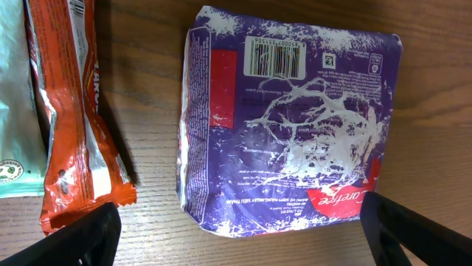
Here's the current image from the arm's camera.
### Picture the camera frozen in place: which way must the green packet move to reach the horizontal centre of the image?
right

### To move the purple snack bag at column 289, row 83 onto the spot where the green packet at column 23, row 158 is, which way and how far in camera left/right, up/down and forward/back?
132 mm left; 37 mm down; 3 mm back

